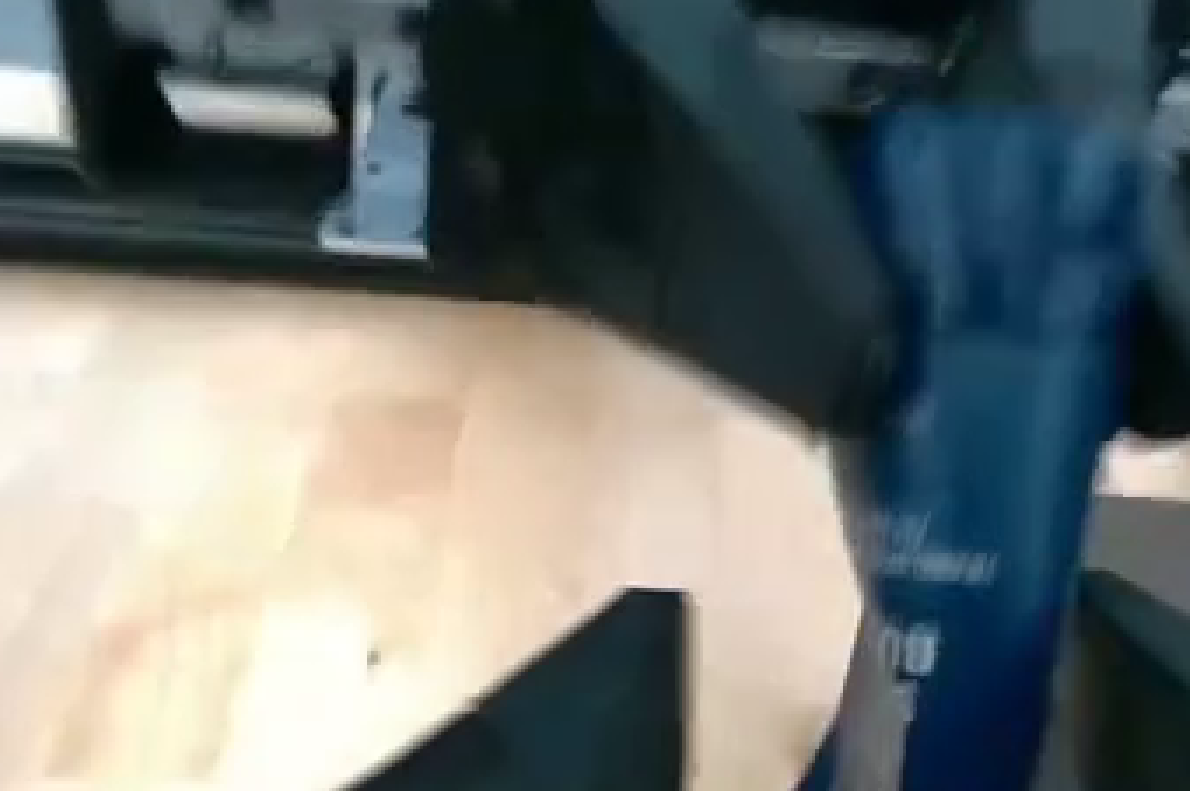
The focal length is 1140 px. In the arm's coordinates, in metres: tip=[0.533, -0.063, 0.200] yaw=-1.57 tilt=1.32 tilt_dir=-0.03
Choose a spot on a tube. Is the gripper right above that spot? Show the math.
Tube: pixel (943, 750)
Where the gripper would land: (874, 609)
Error right in the picture ≈ 0.003 m
Error up in the picture ≈ -0.022 m
Picture right, in the arm's axes = (cos(yaw), sin(yaw)) = (cos(-1.57), sin(-1.57)) = (0.001, -1.000)
Picture up, in the arm's axes = (-sin(yaw), cos(yaw)) = (1.000, 0.001)
Move = error right · picture right + error up · picture up = 0.003 · (0.001, -1.000) + (-0.022) · (1.000, 0.001) = (-0.022, -0.003) m
Target = tip + move = (0.533, -0.063) + (-0.022, -0.003) = (0.511, -0.066) m
Distance to move = √((-0.022)² + (-0.003)²) = 0.022 m
Lined up (within 0.02 m)? 0.022 ≥ 0.02, so no
